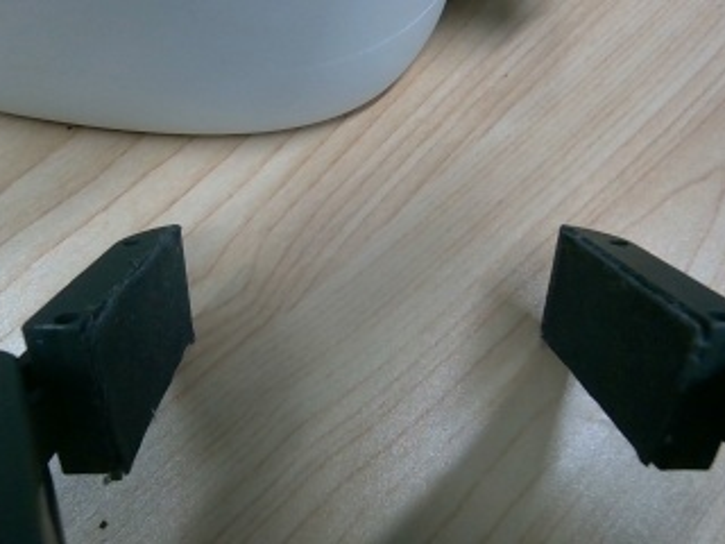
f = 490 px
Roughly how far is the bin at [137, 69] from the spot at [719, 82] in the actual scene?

149 mm

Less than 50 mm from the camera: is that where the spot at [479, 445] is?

no

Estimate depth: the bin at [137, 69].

98 mm

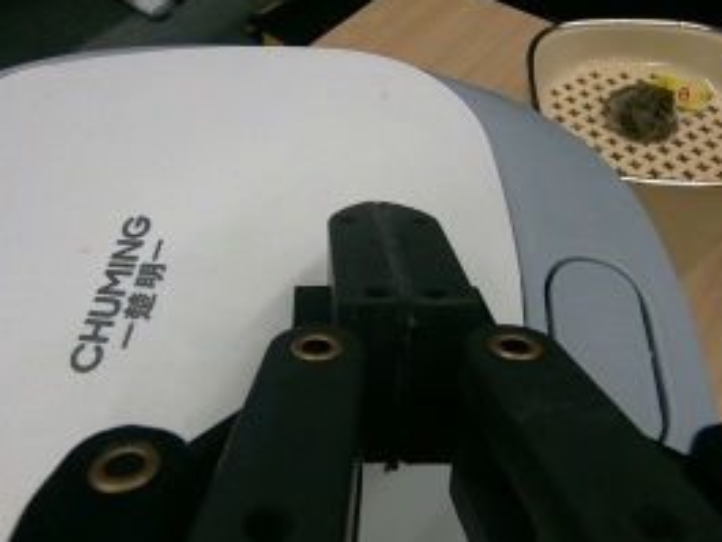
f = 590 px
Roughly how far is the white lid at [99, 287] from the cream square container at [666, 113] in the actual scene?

338 mm

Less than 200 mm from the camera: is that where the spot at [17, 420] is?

yes

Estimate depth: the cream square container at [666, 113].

350 mm

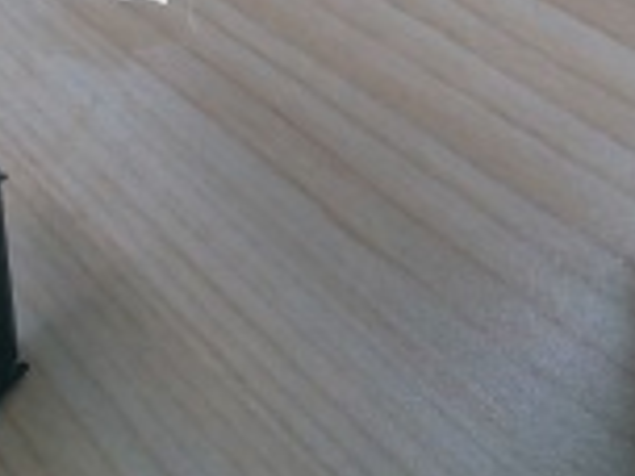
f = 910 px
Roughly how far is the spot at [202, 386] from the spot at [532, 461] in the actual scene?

36 mm

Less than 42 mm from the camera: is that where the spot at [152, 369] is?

no

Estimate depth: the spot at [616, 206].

113 mm

